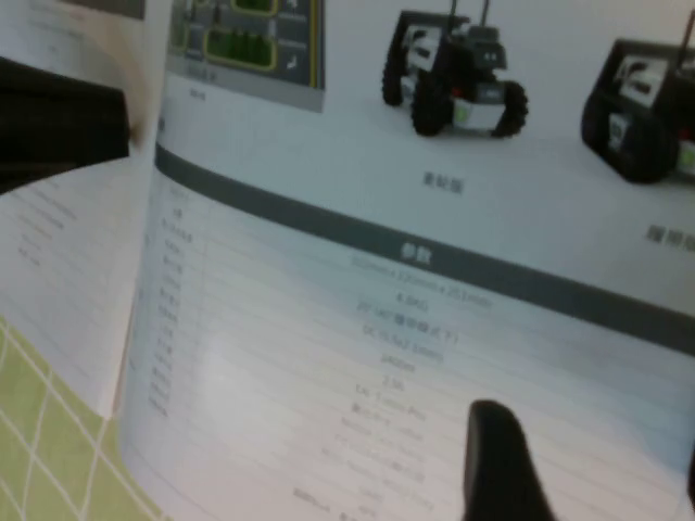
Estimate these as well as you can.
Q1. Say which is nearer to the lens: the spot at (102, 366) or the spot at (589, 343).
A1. the spot at (589, 343)

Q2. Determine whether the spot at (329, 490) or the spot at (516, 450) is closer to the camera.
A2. the spot at (516, 450)

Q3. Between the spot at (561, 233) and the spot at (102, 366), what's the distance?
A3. around 167 mm

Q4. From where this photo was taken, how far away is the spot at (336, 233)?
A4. around 142 mm

